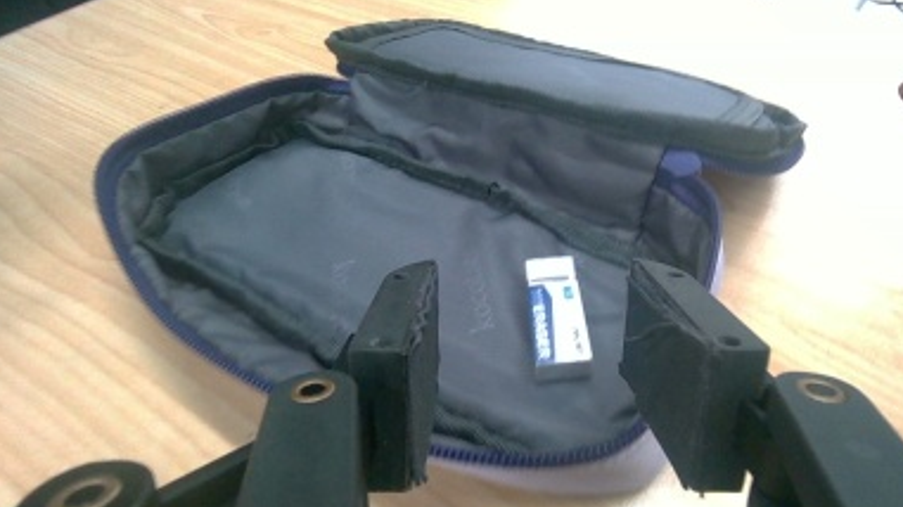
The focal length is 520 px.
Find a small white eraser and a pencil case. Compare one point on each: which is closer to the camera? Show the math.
Small white eraser: at (562, 347), depth ≈ 15.8 cm
Pencil case: at (496, 148), depth ≈ 22.2 cm
Compare the depths: 15.8 < 22.2
Answer: small white eraser
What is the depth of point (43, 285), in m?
0.209
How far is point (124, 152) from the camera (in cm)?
18.8
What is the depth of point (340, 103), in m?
0.251
